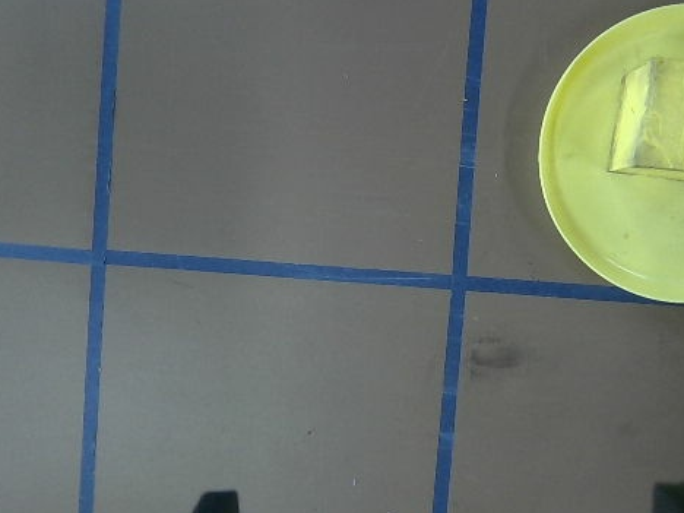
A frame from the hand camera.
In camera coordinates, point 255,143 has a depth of four hundred fifty-six millimetres.
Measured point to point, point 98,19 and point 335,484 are three hundred fifty-two millimetres apart.
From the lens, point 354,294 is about four hundred fifty-five millimetres away.
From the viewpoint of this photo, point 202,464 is four hundred seventy-five millimetres away.
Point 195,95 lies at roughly four hundred fifty-nine millimetres from the camera.
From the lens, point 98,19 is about four hundred sixty-three millimetres away.
